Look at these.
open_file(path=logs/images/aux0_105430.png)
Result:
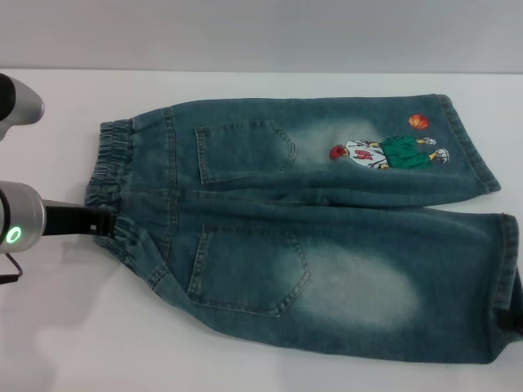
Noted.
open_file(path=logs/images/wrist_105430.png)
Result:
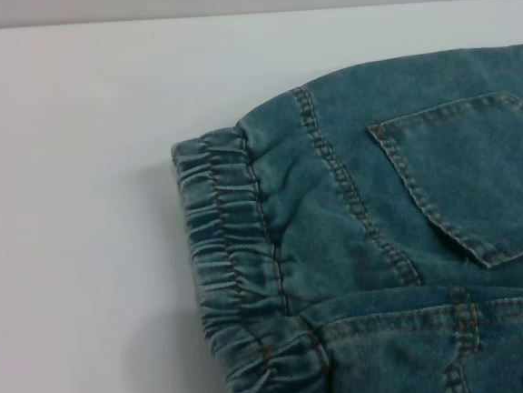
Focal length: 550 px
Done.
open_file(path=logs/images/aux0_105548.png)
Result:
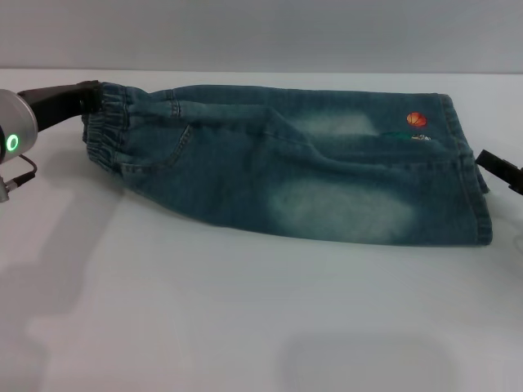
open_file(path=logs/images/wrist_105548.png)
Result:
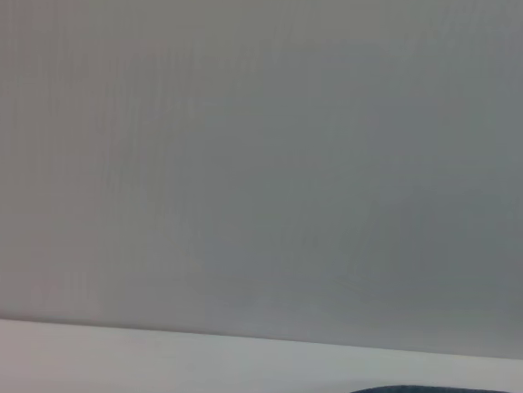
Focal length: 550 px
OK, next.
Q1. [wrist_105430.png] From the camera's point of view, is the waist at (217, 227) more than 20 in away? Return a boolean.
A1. False

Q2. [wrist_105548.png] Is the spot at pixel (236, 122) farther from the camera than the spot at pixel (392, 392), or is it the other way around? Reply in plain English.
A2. The spot at pixel (392, 392), I'd say.

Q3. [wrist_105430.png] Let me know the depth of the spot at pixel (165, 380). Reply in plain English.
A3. Roughly 10.0 in.

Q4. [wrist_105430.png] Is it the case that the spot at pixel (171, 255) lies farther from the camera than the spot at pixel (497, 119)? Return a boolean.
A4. False

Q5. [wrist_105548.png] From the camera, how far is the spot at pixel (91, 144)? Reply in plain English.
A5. Depth: 13.1 in.

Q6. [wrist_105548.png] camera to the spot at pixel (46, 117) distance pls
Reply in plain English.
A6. I'd estimate 12.7 in.

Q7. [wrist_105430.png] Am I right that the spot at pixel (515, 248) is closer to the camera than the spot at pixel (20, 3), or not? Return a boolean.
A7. True

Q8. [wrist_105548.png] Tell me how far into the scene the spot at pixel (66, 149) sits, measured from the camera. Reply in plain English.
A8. 13.1 in from the camera.

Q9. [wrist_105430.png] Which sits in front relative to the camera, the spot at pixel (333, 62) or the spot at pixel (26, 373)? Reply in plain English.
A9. The spot at pixel (26, 373), I think.

